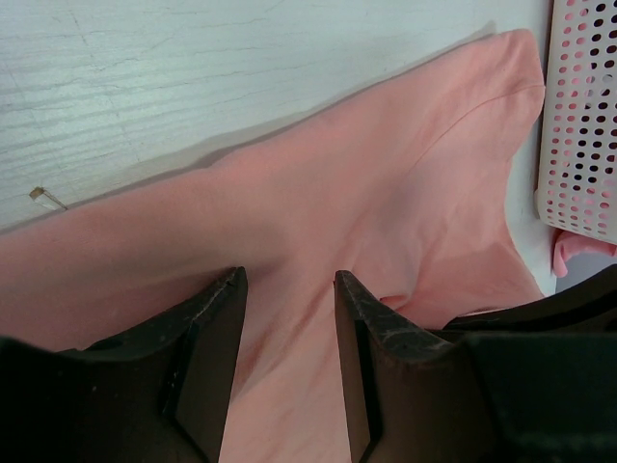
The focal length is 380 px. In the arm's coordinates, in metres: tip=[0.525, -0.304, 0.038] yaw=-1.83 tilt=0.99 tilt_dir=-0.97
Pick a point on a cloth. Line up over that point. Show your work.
Cloth: at (382, 188)
Where the gripper would land: (266, 271)
Gap right in the picture ≈ 0.077 m
Gap up in the picture ≈ 0.030 m
Picture right, in the arm's axes = (cos(yaw), sin(yaw)) = (cos(-1.83), sin(-1.83)) = (-0.256, -0.967)
Picture up, in the arm's axes = (-sin(yaw), cos(yaw)) = (0.967, -0.256)
Move = gap right · picture right + gap up · picture up = 0.077 · (-0.256, -0.967) + 0.030 · (0.967, -0.256) = (0.009, -0.082) m
Goal = tip + move = (0.525, -0.304) + (0.009, -0.082) = (0.534, -0.386) m
Distance to move = √(0.009² + (-0.082)²) = 0.082 m
Lined up already (within 0.02 m)? 0.082 ≥ 0.02, so no
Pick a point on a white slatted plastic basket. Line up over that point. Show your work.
White slatted plastic basket: at (576, 182)
Where the gripper would land: (266, 271)
Gap right in the picture ≈ 0.365 m
Gap up in the picture ≈ 0.022 m
Picture right, in the arm's axes = (cos(yaw), sin(yaw)) = (cos(-1.83), sin(-1.83)) = (-0.256, -0.967)
Picture up, in the arm's axes = (-sin(yaw), cos(yaw)) = (0.967, -0.256)
Move = gap right · picture right + gap up · picture up = 0.365 · (-0.256, -0.967) + 0.022 · (0.967, -0.256) = (-0.072, -0.359) m
Goal = tip + move = (0.525, -0.304) + (-0.072, -0.359) = (0.453, -0.663) m
Distance to move = √((-0.072)² + (-0.359)²) = 0.366 m
Lined up already (within 0.02 m)? 0.366 ≥ 0.02, so no
